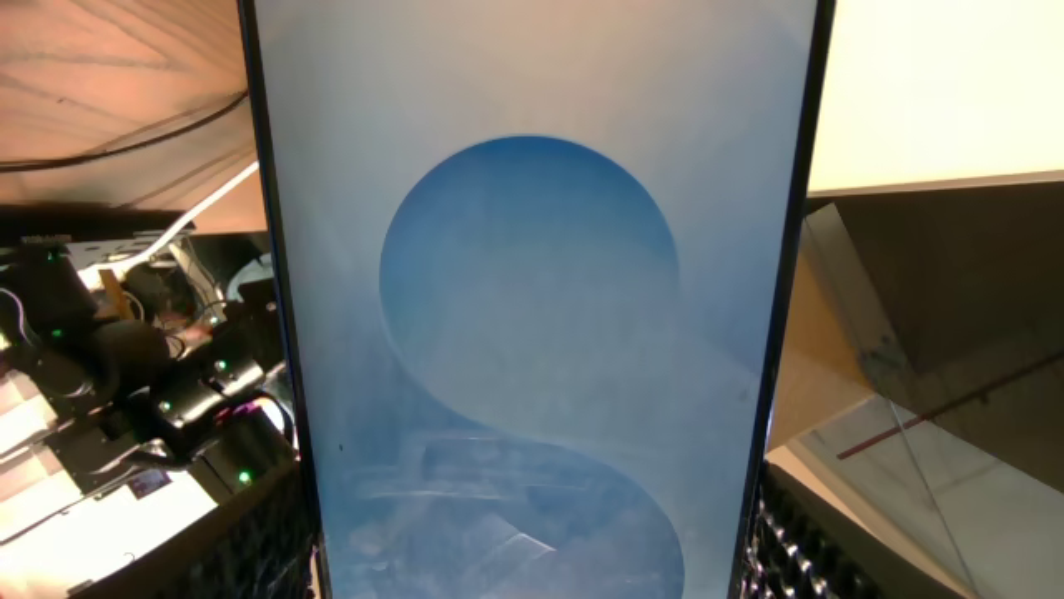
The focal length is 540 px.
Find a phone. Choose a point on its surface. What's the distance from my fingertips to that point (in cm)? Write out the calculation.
Where the fingertips would meet: at (530, 491), depth ≈ 9.5 cm
Phone: at (534, 155), depth ≈ 7.6 cm
Ahead = object depth - fingertip depth = 7.6 - 9.5 = -1.9 cm
Right of the fingertips ≈ 0.1 cm
Down from the fingertips ≈ -5.4 cm
Total distance = sqrt(ahead^2 + right^2 + down^2) = sqrt((-1.9)^2 + 0.1^2 + (-5.4)^2) = 5.7 cm
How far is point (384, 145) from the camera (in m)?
0.075
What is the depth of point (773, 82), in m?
0.073
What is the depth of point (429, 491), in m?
0.090
